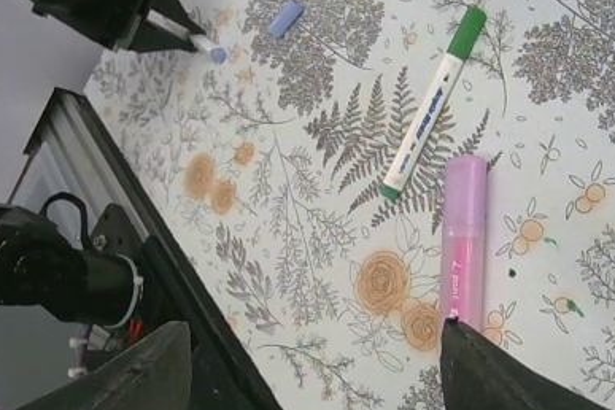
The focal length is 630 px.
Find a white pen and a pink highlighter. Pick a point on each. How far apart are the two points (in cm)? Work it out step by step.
White pen: at (468, 32), depth ≈ 36.6 cm
Pink highlighter: at (468, 172), depth ≈ 34.0 cm
Offset in the image plane ≈ 8.6 cm
Depth offset = 36.6 - 34.0 = 2.6 cm
Distance = √(offset in the image plane² + depth offset²) = √(8.6² + 2.6²) = 9.0 cm
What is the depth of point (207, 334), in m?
0.489
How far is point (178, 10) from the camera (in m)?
0.508
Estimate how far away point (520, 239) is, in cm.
33.2
